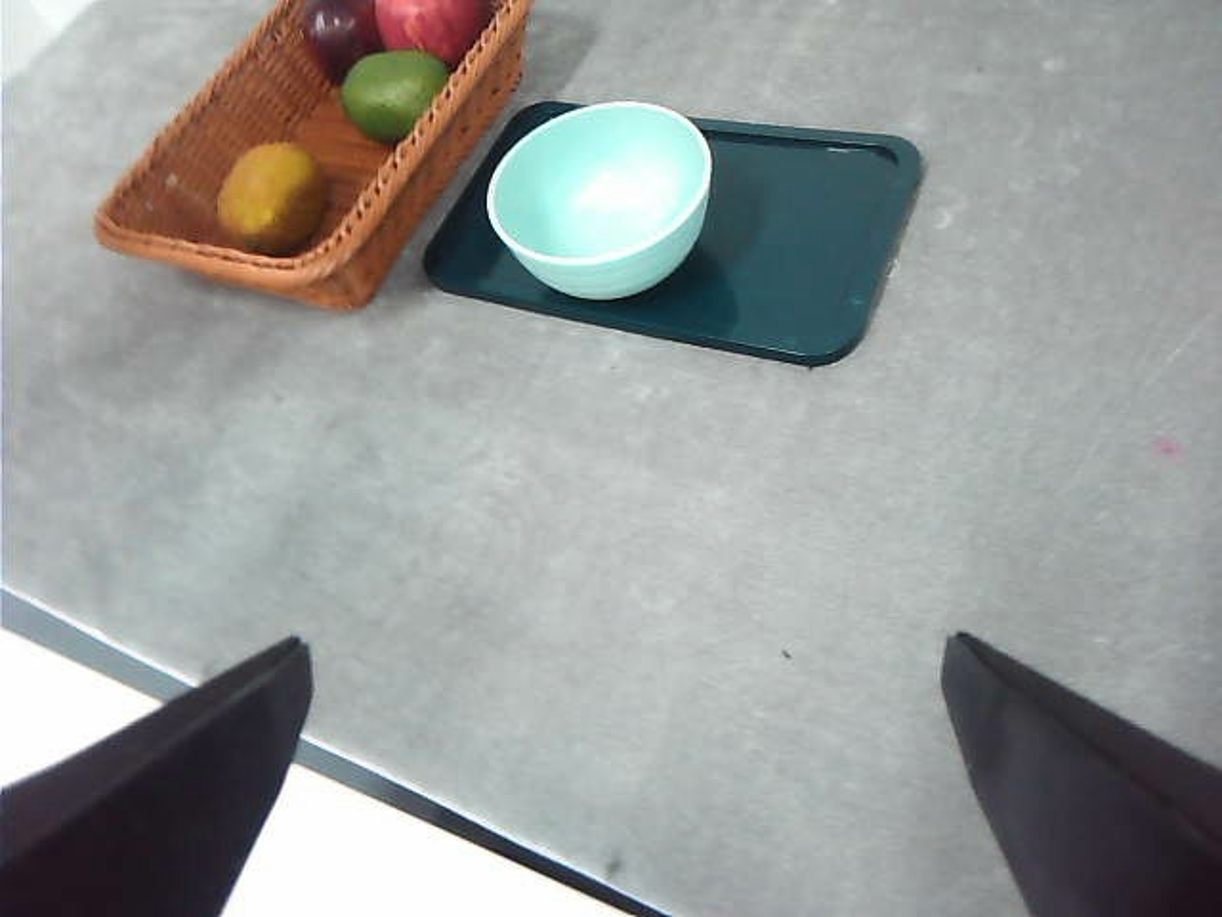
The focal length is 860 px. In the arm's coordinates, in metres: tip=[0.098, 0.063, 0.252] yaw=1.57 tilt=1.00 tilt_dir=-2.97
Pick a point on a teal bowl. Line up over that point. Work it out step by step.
Teal bowl: pixel (598, 197)
Where the gripper would land: (793, 902)
Gap right in the image ≈ -0.070 m
Gap up in the image ≈ 0.365 m
Image right, in the arm's axes = (cos(yaw), sin(yaw)) = (cos(1.57), sin(1.57)) = (0.001, 1.000)
Image up, in the arm's axes = (-sin(yaw), cos(yaw)) = (-1.000, 0.001)
Move = gap right × image right + gap up × image up = -0.070 × (0.001, 1.000) + 0.365 × (-1.000, 0.001) = (-0.365, -0.070) m
New position = tip + move = (0.098, 0.063) + (-0.365, -0.070) = (-0.267, -0.007) m
Length of the move = √((-0.365)² + (-0.070)²) = 0.372 m
Lined up before moving (within 0.02 m)? 0.372 ≥ 0.02, so no
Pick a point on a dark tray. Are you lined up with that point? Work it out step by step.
Dark tray: pixel (814, 239)
Where the gripper would land: (793, 902)
Gap right in the image ≈ 0.048 m
Gap up in the image ≈ 0.323 m
Image right, in the arm's axes = (cos(yaw), sin(yaw)) = (cos(1.57), sin(1.57)) = (0.001, 1.000)
Image up, in the arm's axes = (-sin(yaw), cos(yaw)) = (-1.000, 0.001)
Move = gap right × image right + gap up × image up = 0.048 × (0.001, 1.000) + 0.323 × (-1.000, 0.001) = (-0.323, 0.048) m
New position = tip + move = (0.098, 0.063) + (-0.323, 0.048) = (-0.225, 0.111) m
Length of the move = √((-0.323)² + 0.048²) = 0.327 m
Lined up (within 0.02 m)? 0.327 ≥ 0.02, so no
